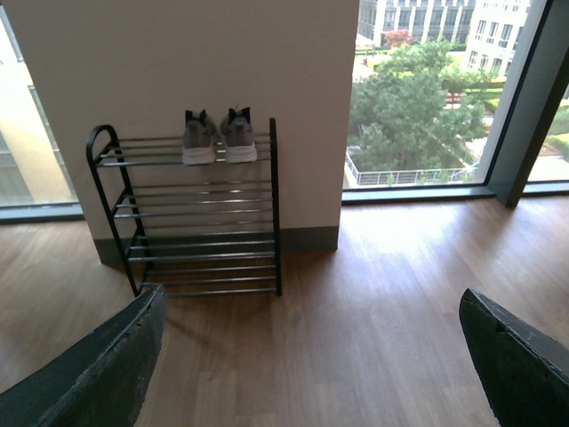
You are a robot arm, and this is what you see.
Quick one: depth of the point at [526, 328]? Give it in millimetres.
81mm
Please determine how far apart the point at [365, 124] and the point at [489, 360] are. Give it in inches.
55.3in
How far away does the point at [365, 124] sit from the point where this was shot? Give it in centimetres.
140.5cm
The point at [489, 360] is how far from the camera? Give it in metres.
0.086m
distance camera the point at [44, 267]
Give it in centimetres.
129.3cm
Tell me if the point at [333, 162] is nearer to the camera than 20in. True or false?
false
